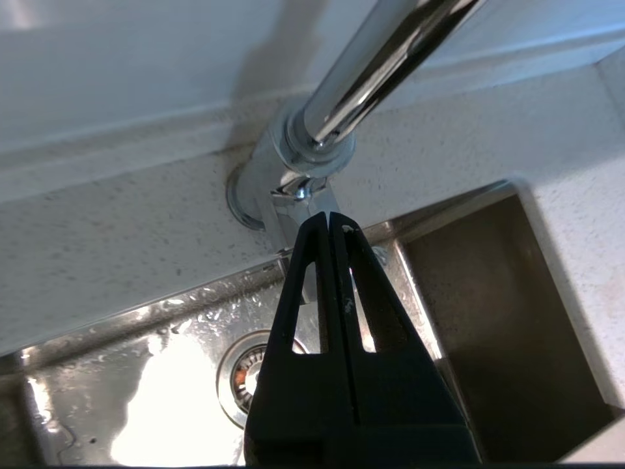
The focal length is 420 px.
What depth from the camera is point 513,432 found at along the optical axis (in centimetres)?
48.1

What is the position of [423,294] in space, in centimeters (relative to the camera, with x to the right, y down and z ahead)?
(14.3, 7.8, 55.3)

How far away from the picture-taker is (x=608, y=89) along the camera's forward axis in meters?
0.461

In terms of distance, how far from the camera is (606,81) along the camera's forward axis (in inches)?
18.17

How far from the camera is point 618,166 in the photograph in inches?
18.23

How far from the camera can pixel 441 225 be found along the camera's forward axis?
48.7 centimetres

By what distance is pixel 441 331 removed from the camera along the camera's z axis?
543 mm

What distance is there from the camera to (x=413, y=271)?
559 mm

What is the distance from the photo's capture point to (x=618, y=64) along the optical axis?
447 mm

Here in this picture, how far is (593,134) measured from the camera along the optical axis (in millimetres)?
467
